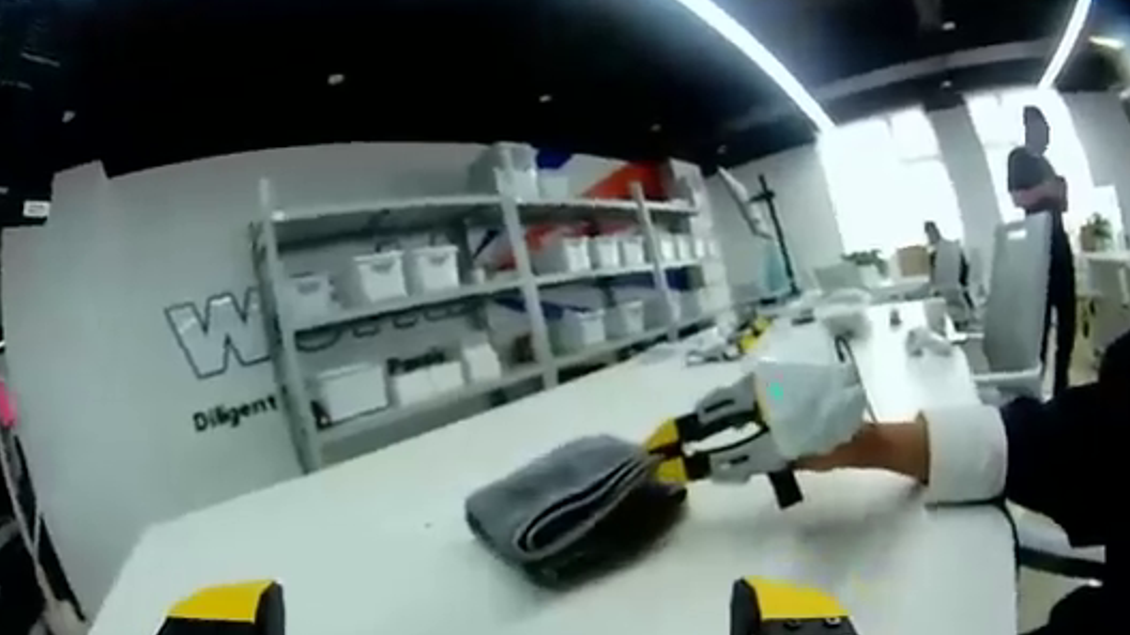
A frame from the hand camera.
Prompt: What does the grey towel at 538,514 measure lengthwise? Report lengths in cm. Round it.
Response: 16 centimetres

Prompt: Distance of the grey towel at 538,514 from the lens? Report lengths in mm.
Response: 345 millimetres

